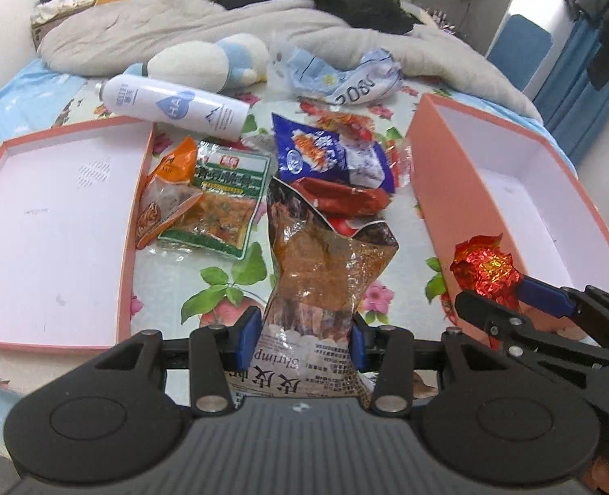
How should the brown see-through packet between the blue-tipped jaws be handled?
Hold it gently but firmly so the plastic doesn't tear or slip.

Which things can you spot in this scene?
Snack packets, two open box parts, a white tube, a plush toy, bedding and a gripper

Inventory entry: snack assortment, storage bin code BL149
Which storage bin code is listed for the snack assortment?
The snack assortment is listed under bin code BL149.

Verify: the green packet at column 226, row 195 has smaller depth from the camera than point column 342, row 319. Write 1 for yes and 0 for no.
0

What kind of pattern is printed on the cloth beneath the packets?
Flowers and green leaves

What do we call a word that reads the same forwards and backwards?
A word that reads the same in both directions is called a palindrome.

Give me the depth of the white spray can at column 177, row 106. Measure in centimeters.
Close to 33.4 cm.

